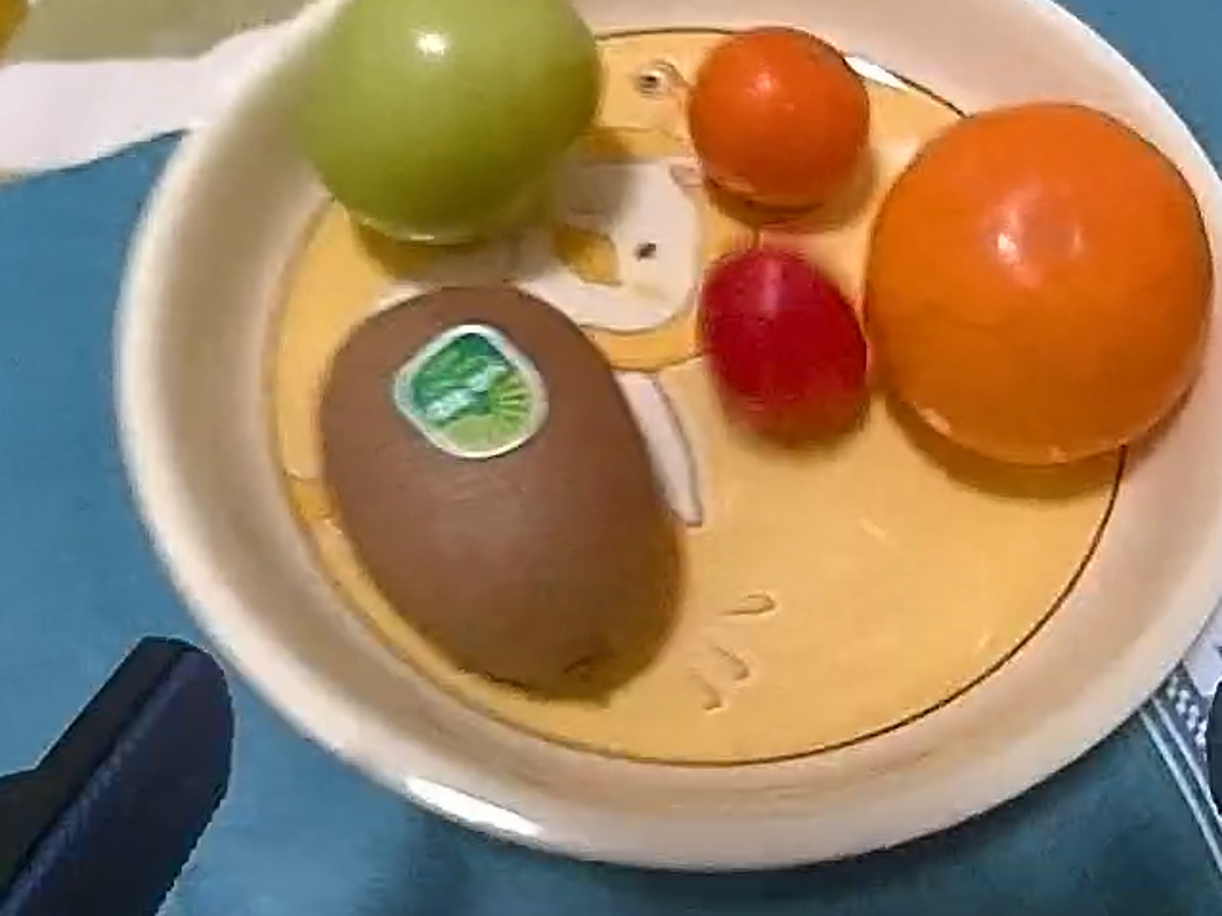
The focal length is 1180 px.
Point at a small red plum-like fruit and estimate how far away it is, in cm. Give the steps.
Location: (783, 339)
Opposite edges: (714, 376), (857, 313)
Size in pixels = √((857 − 714)² + (376 − 313)²) = 156 px
Physical size ≈ 2.6 cm
Distance from the camera = focal length × physical size / size in pixels = 1180 × 2.6 / 156 = 19.7 cm
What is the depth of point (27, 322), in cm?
22.1
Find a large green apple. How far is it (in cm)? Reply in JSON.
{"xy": [448, 90], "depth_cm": 19.8}
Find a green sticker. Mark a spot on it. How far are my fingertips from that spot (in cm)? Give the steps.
Where the fingertips would meet: at (720, 629), depth ≈ 13.1 cm
Green sticker: at (473, 394), depth ≈ 16.5 cm
Forward = object depth − fingertip depth = 16.5 − 13.1 = 3.4 cm
Right of the fingertips ≈ -3.5 cm
Down from the fingertips ≈ -2.4 cm
Straight-line distance = √(forward² + right² + down²) = √(3.4² + (-3.5)² + (-2.4)²) = 5.4 cm
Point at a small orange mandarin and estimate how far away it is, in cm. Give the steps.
Location: (777, 115)
Opposite edges: (687, 125), (871, 125)
Size in pixels = 871 − 687 = 184 px
Physical size ≈ 3.5 cm
Distance from the camera = focal length × physical size / size in pixels = 1180 × 3.5 / 184 = 22.4 cm
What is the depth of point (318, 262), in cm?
22.1
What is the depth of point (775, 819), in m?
0.144
